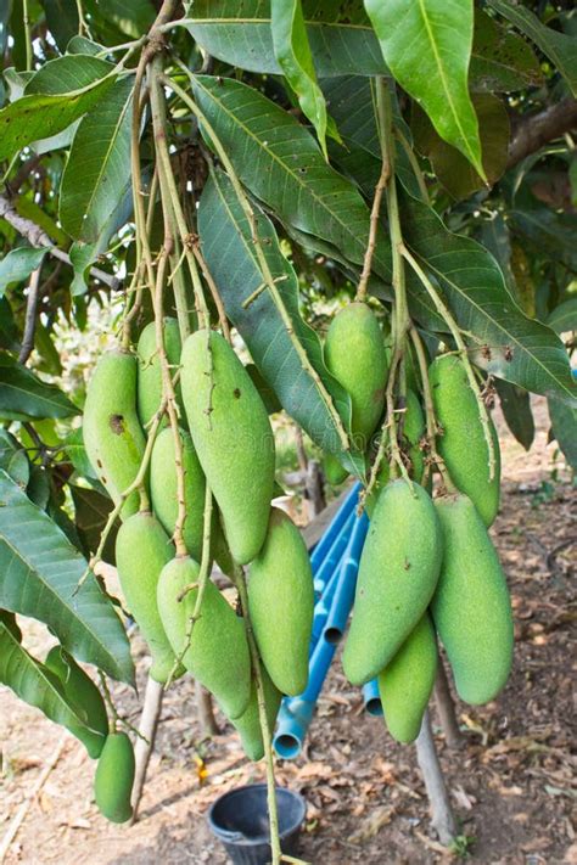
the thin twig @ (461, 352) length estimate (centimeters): 15.6
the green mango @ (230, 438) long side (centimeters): 13.7
